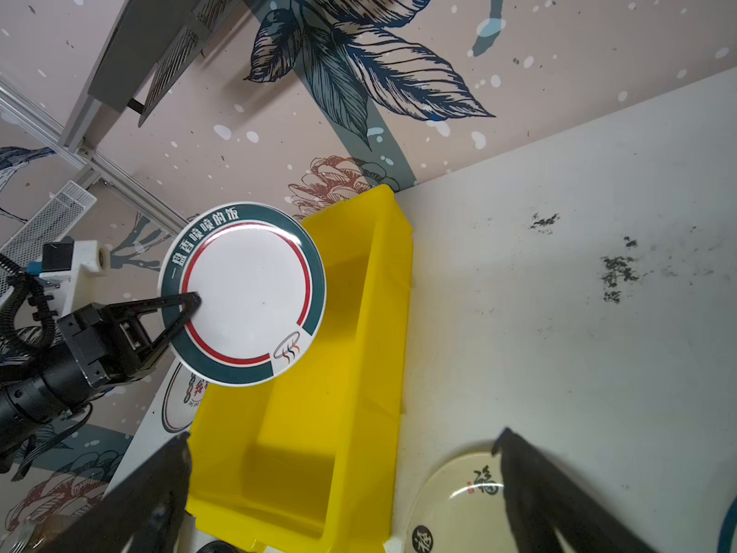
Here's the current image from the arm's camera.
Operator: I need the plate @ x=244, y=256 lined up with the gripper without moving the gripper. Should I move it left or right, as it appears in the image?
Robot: right
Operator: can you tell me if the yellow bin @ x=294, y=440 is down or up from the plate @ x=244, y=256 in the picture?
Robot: down
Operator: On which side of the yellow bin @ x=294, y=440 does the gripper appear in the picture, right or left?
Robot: right
